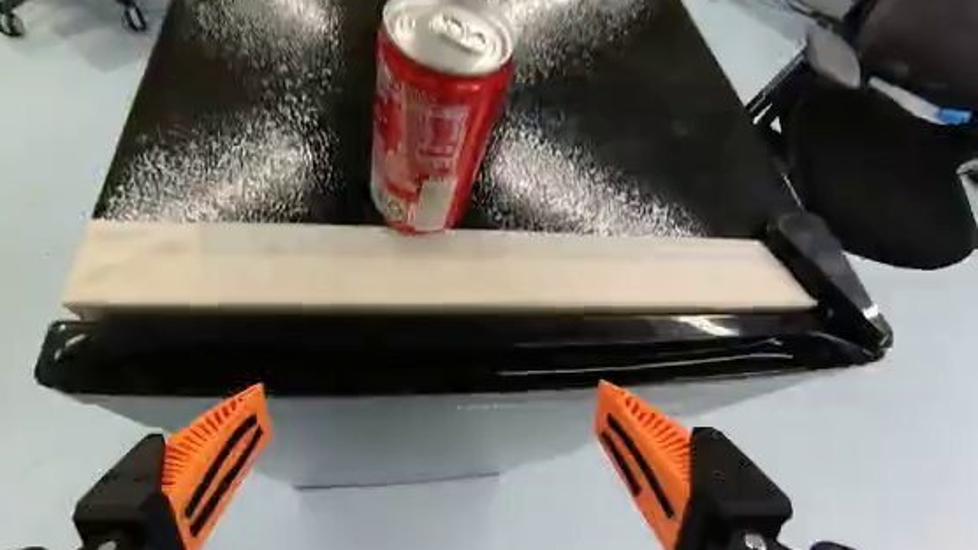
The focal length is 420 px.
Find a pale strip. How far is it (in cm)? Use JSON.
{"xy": [131, 264], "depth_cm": 19.7}
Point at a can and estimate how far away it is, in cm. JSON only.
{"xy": [444, 41], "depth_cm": 16.0}
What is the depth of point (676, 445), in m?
0.137
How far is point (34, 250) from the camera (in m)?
1.042
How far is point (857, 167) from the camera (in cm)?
93.5
